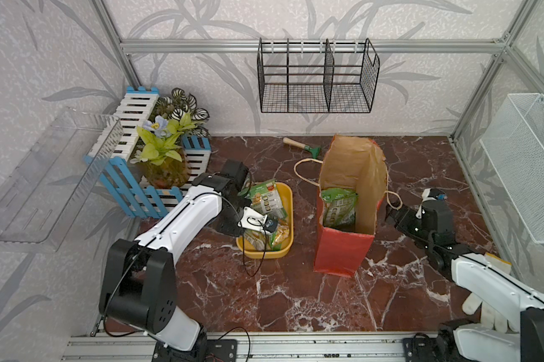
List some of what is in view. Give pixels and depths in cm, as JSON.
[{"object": "potted artificial plant", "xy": [163, 152], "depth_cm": 85.1}]
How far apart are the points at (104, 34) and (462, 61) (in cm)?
112.5
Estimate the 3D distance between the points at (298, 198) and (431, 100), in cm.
62.2
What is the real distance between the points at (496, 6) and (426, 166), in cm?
53.7
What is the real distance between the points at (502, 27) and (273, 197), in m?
0.880
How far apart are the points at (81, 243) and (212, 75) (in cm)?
63.7
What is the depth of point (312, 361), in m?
0.750
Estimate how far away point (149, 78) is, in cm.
106.9
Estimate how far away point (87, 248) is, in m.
0.848
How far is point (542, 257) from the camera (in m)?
0.856
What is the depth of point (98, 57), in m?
0.891
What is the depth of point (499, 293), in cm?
51.2
